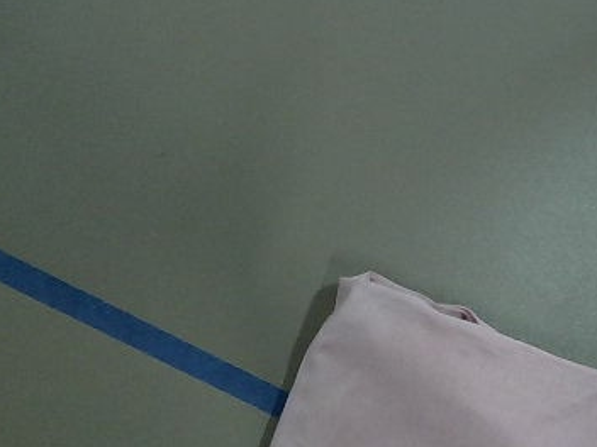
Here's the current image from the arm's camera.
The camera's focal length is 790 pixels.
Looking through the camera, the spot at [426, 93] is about 345 mm away.
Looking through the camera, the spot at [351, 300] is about 312 mm away.
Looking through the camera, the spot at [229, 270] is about 308 mm away.
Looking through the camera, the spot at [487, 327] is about 318 mm away.
